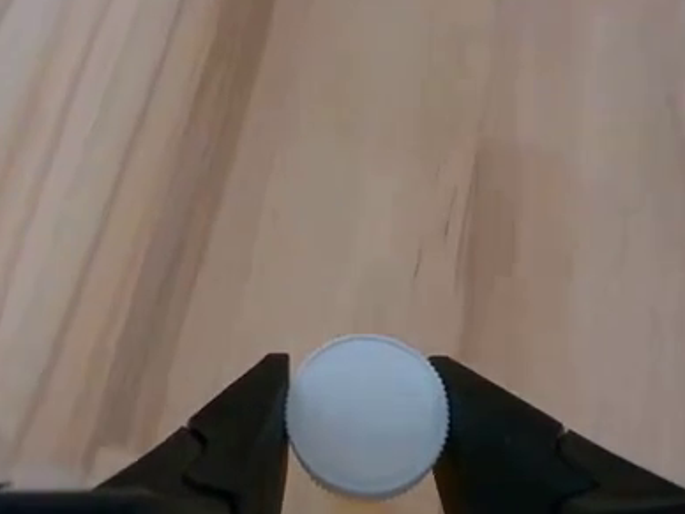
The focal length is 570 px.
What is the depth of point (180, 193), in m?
0.251
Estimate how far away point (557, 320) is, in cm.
22.8
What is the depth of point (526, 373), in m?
0.221
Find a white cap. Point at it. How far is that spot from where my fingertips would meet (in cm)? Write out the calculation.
Where the fingertips would meet: pixel (364, 391), depth ≈ 11.0 cm
White cap: pixel (368, 401), depth ≈ 9.5 cm
Ahead = object depth - fingertip depth = 9.5 - 11.0 = -1.5 cm
Right of the fingertips ≈ -0.1 cm
Down from the fingertips ≈ -0.1 cm
Distance = sqrt(ahead^2 + right^2 + down^2) = sqrt((-1.5)^2 + (-0.1)^2 + (-0.1)^2) = 1.5 cm
